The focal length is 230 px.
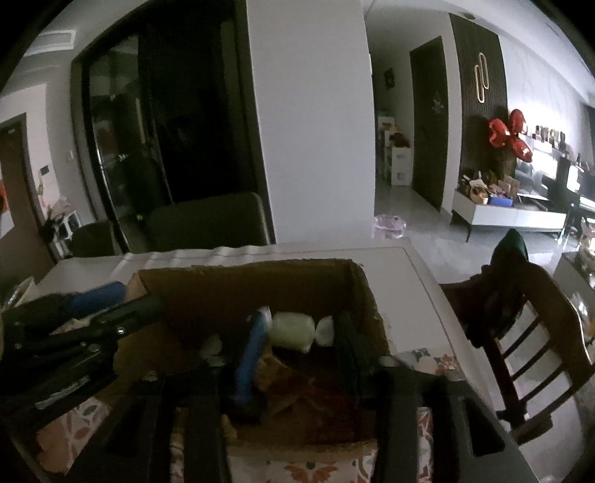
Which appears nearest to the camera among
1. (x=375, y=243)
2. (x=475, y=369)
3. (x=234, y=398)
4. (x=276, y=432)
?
(x=234, y=398)

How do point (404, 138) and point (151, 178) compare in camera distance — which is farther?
point (404, 138)

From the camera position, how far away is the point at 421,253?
66.59 inches

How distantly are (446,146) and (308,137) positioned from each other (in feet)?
6.049

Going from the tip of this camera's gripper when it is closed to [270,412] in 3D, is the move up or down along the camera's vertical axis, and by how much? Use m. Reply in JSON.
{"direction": "down", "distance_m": 0.130}

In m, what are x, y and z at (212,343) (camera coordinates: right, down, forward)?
(-0.111, 0.110, 0.259)

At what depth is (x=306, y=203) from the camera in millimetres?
1275

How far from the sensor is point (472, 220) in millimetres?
1608

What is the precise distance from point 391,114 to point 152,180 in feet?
12.162

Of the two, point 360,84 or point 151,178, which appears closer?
point 360,84

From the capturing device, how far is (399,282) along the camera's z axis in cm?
38.0

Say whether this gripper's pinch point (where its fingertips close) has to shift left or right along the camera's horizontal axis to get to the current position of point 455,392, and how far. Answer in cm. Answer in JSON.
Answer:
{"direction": "right", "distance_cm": 5.2}

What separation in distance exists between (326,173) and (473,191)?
144.4cm

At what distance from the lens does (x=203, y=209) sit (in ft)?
1.833

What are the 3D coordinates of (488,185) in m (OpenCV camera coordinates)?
(1.761, -0.660, 1.555)

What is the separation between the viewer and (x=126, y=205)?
4.702 feet

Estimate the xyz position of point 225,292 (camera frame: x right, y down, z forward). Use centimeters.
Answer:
(-7.4, 3.6, 21.4)

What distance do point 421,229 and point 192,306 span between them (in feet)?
7.247

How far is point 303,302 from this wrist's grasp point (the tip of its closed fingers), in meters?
0.089

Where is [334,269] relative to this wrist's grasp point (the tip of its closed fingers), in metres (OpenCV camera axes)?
(0.027, -0.024, 0.067)

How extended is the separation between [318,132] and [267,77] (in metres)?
0.401

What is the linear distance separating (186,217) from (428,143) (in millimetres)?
2889

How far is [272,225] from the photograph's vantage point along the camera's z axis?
4.440 ft

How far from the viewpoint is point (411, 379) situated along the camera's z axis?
63 mm

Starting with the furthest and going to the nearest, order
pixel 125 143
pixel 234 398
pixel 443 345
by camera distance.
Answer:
pixel 125 143 > pixel 443 345 > pixel 234 398

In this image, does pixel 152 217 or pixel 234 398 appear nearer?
pixel 234 398

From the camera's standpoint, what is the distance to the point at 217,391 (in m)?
0.062
